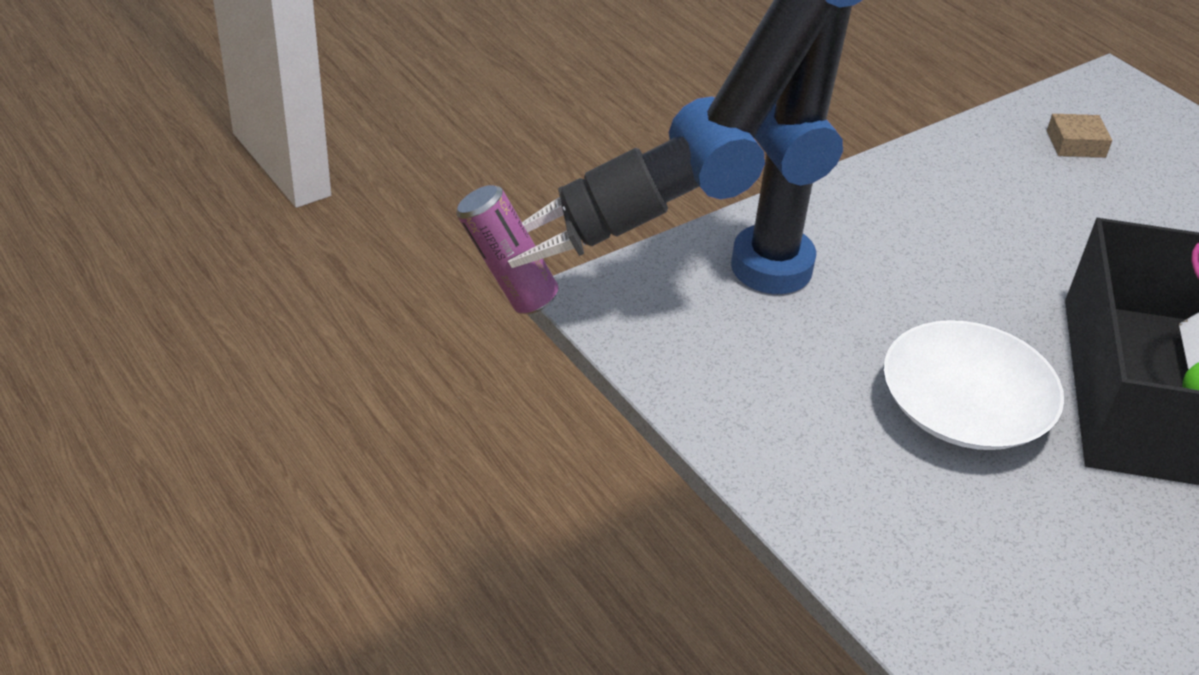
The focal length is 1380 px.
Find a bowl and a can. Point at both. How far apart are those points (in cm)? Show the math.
Bowl: pixel (973, 385), depth ≈ 145.2 cm
Can: pixel (504, 244), depth ≈ 138.4 cm
Gap in the image plane ≈ 51.0 cm
Depth gap = 145.2 - 138.4 = 6.8 cm
Total distance = sqrt(gap in the image plane^2 + depth gap^2) = sqrt(51.0^2 + 6.8^2) = 51.5 cm
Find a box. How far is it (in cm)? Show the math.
Location: (1079, 135)
Edges: (1048, 134), (1110, 136)
Size in pixels = sqrt((1110 - 1048)^2 + (136 - 134)^2) = 62 px
Physical size ≈ 7.6 cm
Depth = focal length * physical size / size in pixels = 1380 * 7.6 / 62 = 169.2 cm
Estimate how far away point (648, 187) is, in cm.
136.1
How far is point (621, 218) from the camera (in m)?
1.373
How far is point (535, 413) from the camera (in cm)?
269.8
